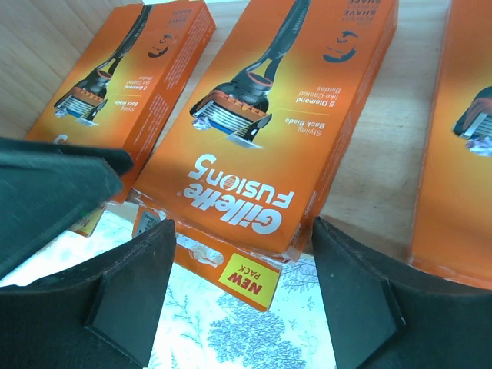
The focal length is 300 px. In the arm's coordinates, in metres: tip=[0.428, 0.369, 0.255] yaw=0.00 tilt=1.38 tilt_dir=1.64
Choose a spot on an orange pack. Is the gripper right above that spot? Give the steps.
Orange pack: at (451, 245)
Spot straight below the gripper: (243, 226)
Offset right in the image ~ 0.085 m
Offset up in the image ~ -0.018 m
Image right, in the arm's axes = (cos(yaw), sin(yaw)) = (cos(0.00), sin(0.00)) = (1.000, 0.000)
Image up, in the arm's axes = (-sin(yaw), cos(yaw)) = (0.000, 1.000)
Move = offset right * image right + offset up * image up = 0.085 * (1.000, 0.000) + (-0.018) * (0.000, 1.000) = (0.085, -0.018) m
New position = tip + move = (0.428, 0.369) + (0.085, -0.018) = (0.513, 0.351) m
Distance to move = sqrt(0.085**2 + (-0.018)**2) = 0.087 m
Lined up (within 0.02 m)? 0.087 >= 0.02, so no
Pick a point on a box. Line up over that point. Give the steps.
Box: at (241, 169)
Spot straight below the gripper: (243, 226)
Offset right in the image ~ 0.000 m
Offset up in the image ~ 0.031 m
Image right, in the arm's axes = (cos(yaw), sin(yaw)) = (cos(0.00), sin(0.00)) = (1.000, 0.000)
Image up, in the arm's axes = (-sin(yaw), cos(yaw)) = (0.000, 1.000)
Move = offset right * image right + offset up * image up = 0.000 * (1.000, 0.000) + 0.031 * (0.000, 1.000) = (0.000, 0.031) m
New position = tip + move = (0.428, 0.369) + (0.000, 0.031) = (0.428, 0.400) m
Distance to move = sqrt(0.000**2 + 0.031**2) = 0.031 m
Lined up to begin with (within 0.02 m)? 0.031 >= 0.02, so no
